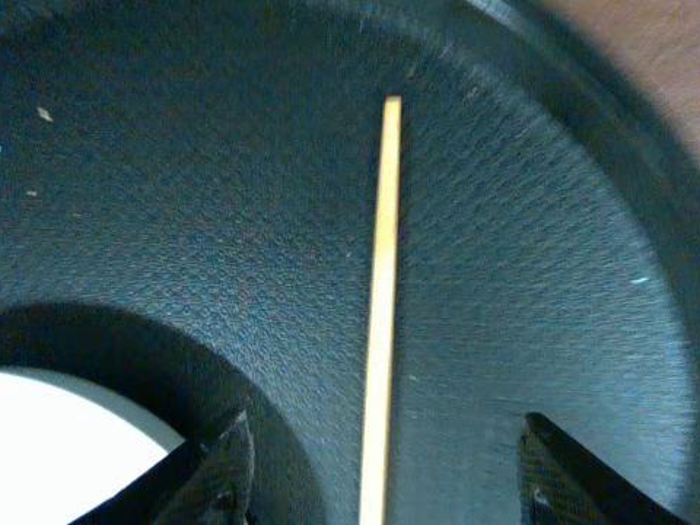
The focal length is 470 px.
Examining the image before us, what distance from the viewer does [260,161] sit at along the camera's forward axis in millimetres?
151

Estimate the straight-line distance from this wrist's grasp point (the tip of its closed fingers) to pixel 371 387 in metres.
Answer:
0.065

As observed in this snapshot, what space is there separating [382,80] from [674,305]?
11.1 cm

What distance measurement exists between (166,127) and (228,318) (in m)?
0.065

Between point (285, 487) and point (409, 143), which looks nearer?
point (409, 143)

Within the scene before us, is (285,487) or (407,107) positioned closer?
(407,107)

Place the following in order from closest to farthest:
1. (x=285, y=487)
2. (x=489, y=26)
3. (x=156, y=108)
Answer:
(x=489, y=26) → (x=156, y=108) → (x=285, y=487)

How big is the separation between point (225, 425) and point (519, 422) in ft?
0.349

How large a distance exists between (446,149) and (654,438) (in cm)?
11.4

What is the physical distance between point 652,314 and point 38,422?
213mm

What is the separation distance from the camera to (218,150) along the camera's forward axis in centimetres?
15.2

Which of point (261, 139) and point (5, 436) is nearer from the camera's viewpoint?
point (261, 139)

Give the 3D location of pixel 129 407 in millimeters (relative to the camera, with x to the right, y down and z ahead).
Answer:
(-78, 51, 171)

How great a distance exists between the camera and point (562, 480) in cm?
7.0

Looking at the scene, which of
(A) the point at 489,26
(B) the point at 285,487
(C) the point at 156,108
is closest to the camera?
(A) the point at 489,26

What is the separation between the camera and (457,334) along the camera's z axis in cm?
15.1

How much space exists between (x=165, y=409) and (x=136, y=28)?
12.9 cm

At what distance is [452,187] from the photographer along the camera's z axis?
0.142 meters

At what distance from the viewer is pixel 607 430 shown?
0.149 meters

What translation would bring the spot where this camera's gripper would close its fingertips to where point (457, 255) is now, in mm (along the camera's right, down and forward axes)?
(28, -37, 51)

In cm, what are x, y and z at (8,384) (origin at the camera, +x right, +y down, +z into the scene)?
(-11.9, 4.2, 17.0)

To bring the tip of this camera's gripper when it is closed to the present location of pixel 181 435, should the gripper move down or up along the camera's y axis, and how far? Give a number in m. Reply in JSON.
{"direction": "down", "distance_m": 0.029}

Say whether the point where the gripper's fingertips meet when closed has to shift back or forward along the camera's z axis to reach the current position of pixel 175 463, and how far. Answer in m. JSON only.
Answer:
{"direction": "back", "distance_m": 0.024}

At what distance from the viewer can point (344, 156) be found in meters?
0.146

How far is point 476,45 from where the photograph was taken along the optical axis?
0.431 ft

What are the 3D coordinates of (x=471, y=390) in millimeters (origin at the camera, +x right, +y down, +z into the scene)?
(40, 42, 154)

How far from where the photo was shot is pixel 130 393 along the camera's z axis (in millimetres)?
177
